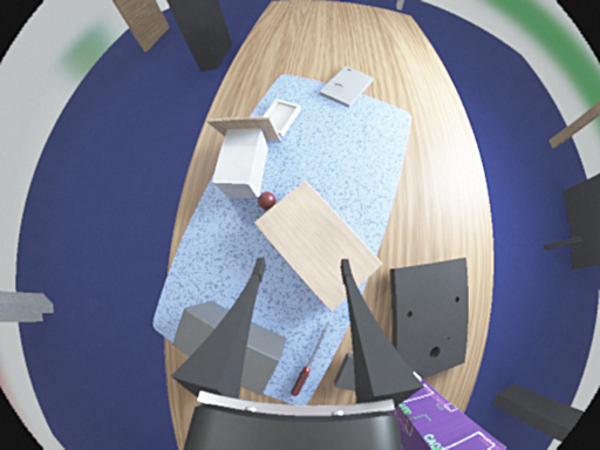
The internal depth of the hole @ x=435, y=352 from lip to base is 1.1 cm.
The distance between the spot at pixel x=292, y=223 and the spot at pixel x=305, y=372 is 21.4 cm.
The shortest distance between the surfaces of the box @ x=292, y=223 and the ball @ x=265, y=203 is 0.7 cm.
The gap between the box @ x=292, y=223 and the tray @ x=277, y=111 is 10.8 cm.
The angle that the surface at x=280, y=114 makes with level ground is 0 degrees.
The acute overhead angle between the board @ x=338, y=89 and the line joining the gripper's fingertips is 57 degrees.
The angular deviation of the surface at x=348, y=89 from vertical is 89 degrees.
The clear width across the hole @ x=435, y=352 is 2.1 cm.
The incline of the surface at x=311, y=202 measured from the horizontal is 0 degrees.
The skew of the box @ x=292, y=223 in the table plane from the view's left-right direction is 49 degrees.
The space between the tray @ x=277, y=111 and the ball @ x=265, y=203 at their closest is 11.0 cm.
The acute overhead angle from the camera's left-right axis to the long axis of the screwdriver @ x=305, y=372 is 68 degrees.
